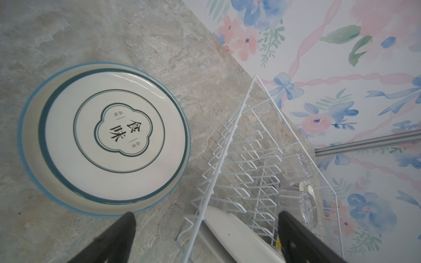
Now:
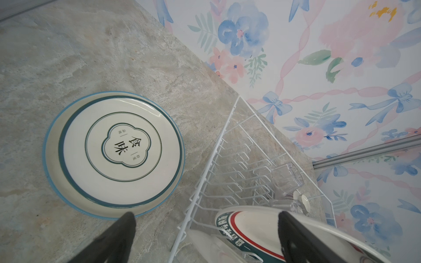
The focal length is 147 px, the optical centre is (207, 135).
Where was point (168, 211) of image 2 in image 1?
[171, 203]
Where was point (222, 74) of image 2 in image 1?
[231, 48]
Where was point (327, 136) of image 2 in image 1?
[336, 124]
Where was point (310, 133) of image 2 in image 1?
[318, 120]
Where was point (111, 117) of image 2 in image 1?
[105, 95]
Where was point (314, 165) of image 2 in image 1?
[316, 152]
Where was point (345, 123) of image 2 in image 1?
[357, 112]
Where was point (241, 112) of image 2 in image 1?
[250, 94]
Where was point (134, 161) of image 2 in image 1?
[134, 149]
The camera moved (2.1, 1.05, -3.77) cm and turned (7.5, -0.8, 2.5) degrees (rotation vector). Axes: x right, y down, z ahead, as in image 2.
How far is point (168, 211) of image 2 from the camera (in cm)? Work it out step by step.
In image 1: (171, 203)
Lens distortion: small, but non-square pixels can throw off triangulation
Estimated depth ~ 27.2 cm
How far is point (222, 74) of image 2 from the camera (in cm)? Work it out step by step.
In image 1: (231, 48)
Lens distortion: small, but non-square pixels can throw off triangulation
Estimated depth ~ 56.8 cm
